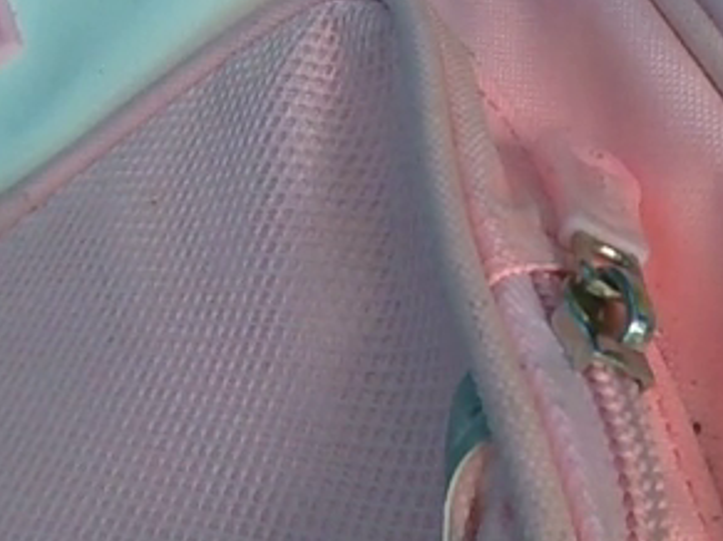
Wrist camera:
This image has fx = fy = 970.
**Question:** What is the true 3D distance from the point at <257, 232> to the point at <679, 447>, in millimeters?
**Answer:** 64 mm.

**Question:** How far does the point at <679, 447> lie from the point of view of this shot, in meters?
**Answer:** 0.100 m.

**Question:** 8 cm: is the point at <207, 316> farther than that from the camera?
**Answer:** Yes.

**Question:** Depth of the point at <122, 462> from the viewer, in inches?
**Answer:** 5.3 in.

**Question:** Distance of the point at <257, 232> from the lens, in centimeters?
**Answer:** 13.5 cm.

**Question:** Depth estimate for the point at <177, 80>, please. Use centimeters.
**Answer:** 15.5 cm.

